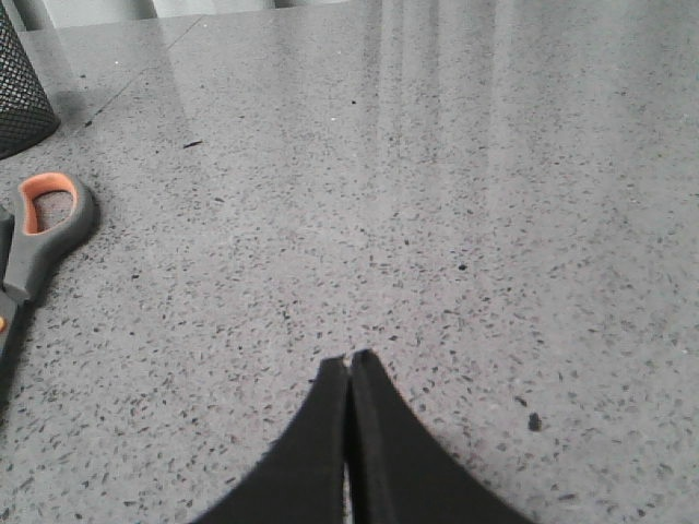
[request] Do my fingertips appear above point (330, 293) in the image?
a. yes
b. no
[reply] b
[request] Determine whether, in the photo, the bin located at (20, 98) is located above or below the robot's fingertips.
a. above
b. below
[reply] a
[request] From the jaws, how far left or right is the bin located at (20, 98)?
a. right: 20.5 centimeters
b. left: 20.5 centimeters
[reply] b
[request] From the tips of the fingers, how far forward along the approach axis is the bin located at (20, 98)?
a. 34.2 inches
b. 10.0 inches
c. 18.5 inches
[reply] b
